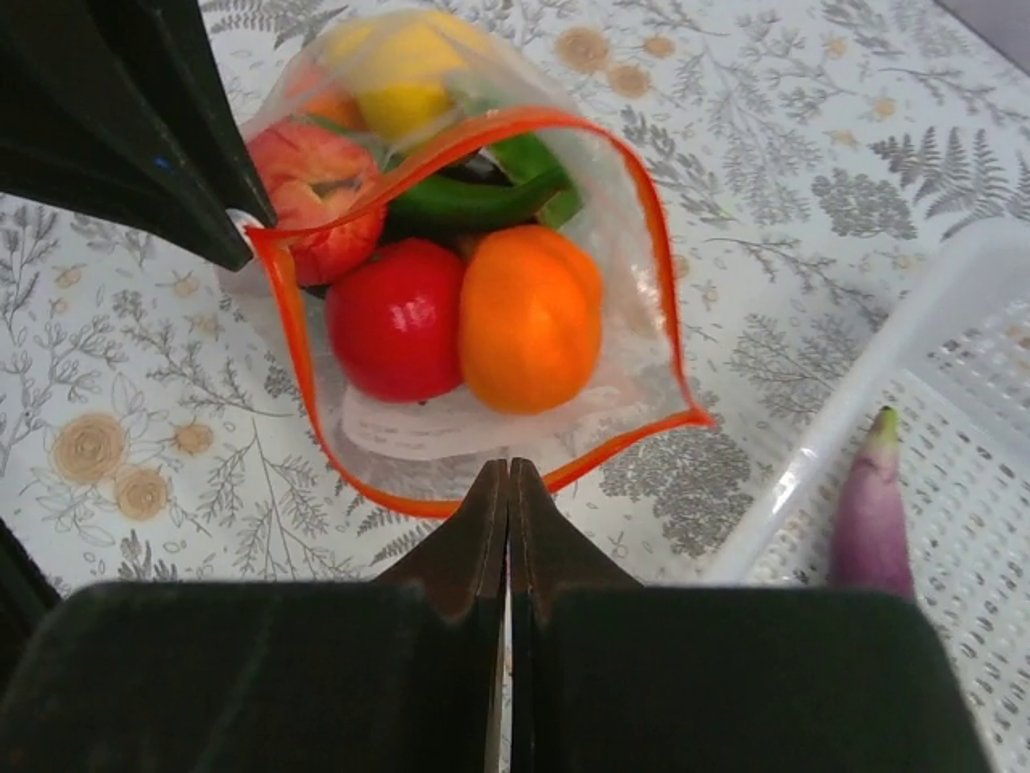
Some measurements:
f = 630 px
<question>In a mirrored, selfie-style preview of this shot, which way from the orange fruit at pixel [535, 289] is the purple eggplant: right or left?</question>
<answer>left</answer>
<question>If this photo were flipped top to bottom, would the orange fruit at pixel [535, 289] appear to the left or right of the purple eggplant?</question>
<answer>left</answer>
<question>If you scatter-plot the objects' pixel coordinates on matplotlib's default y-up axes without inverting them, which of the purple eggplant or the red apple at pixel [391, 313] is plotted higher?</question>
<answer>the purple eggplant</answer>
